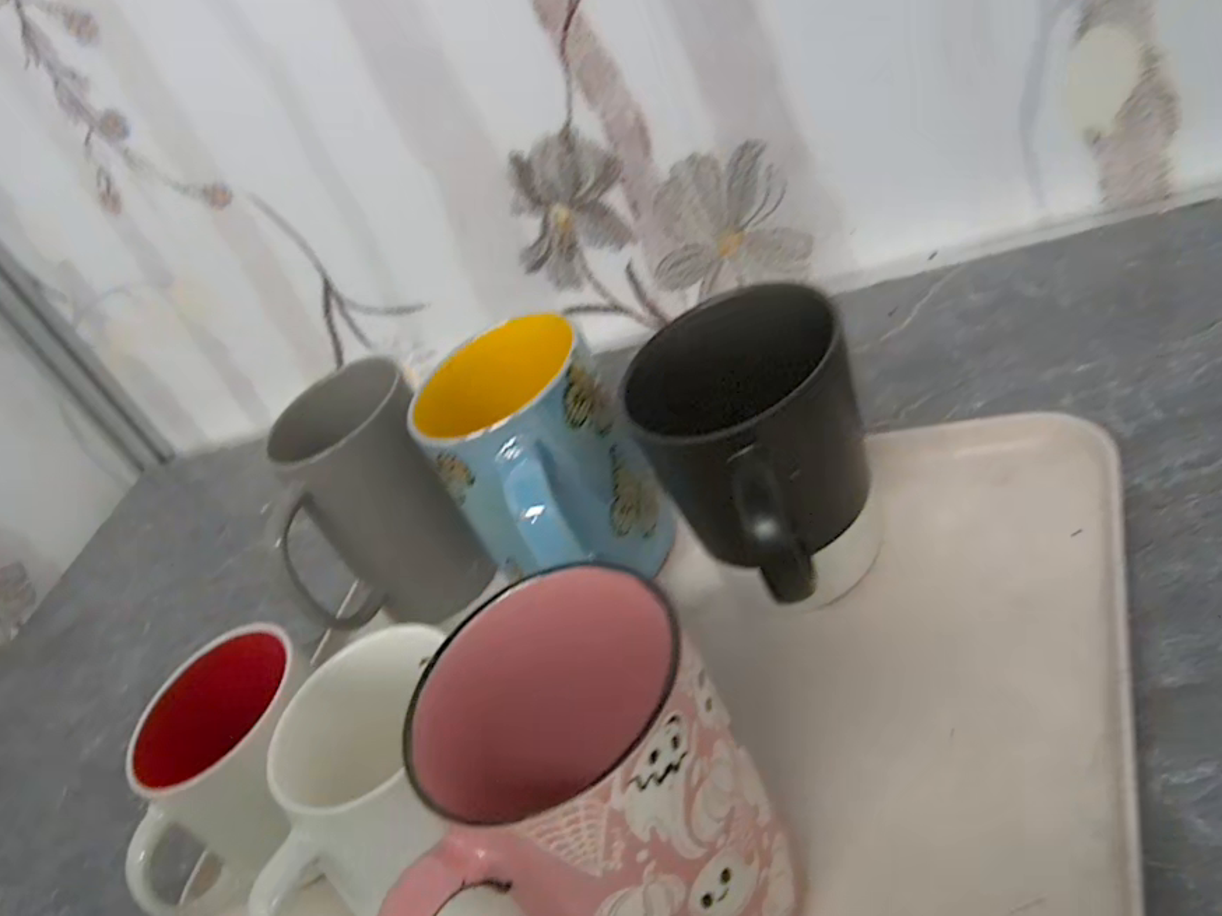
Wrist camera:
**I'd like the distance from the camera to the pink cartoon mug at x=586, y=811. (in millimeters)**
235

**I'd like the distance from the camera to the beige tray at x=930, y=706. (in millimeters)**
338

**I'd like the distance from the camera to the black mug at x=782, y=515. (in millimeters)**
319

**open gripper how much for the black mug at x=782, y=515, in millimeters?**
76

